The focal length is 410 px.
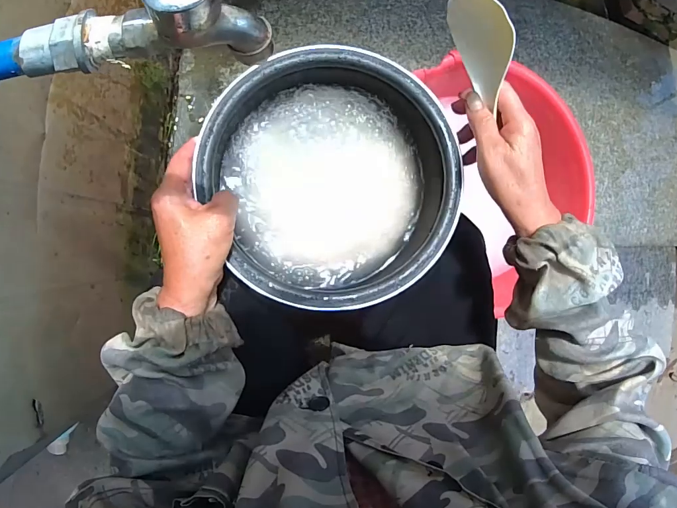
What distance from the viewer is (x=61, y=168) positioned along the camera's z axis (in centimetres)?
34.2

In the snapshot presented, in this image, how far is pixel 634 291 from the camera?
81.0 centimetres

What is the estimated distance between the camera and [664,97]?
83.6 cm

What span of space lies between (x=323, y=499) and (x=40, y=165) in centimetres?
37.4

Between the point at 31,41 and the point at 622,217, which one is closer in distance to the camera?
the point at 31,41

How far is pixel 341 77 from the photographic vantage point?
396mm

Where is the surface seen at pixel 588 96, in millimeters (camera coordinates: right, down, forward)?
(600, -357, 785)

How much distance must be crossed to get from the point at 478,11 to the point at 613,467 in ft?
1.154

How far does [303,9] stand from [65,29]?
2.224ft

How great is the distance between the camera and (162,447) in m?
0.276

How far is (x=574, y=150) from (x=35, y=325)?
79.3cm

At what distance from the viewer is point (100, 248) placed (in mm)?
438

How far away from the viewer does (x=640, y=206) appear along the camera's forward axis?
81.7cm

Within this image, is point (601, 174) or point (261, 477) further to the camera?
point (601, 174)

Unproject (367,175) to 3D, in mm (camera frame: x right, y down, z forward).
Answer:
(30, -80, 413)

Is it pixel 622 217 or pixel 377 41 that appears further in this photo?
pixel 622 217

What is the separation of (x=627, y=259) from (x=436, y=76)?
2.187 ft

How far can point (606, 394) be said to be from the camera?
26.4cm

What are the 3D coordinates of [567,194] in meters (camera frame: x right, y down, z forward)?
(0.397, -0.096, 0.622)

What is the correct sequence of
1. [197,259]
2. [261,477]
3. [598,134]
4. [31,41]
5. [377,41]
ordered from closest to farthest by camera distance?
[31,41] → [261,477] → [197,259] → [377,41] → [598,134]

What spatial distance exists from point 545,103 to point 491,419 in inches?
21.31

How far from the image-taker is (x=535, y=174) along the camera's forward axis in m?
0.288

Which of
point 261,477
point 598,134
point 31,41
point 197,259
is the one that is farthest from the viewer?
point 598,134
